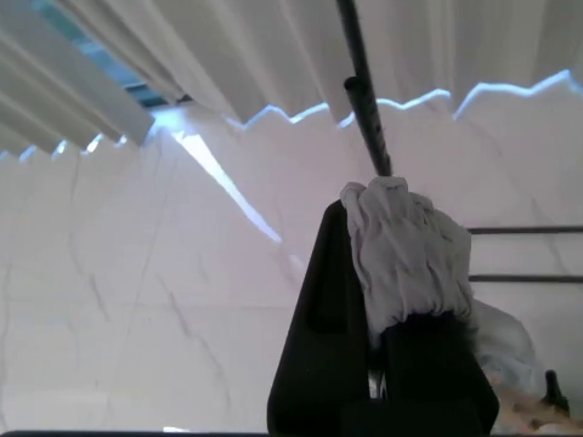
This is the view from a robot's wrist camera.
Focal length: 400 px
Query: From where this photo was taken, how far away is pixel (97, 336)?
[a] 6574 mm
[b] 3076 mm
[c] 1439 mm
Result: [c]
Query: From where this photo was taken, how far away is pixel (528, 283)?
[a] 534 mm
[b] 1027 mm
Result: [b]
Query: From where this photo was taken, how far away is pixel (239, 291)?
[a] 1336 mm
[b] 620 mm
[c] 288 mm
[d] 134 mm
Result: [a]
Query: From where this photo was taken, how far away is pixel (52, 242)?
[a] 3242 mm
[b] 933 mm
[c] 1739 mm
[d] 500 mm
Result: [c]
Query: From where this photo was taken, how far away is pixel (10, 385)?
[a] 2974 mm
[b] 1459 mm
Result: [b]
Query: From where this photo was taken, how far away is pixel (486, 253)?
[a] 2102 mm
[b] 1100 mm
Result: [b]
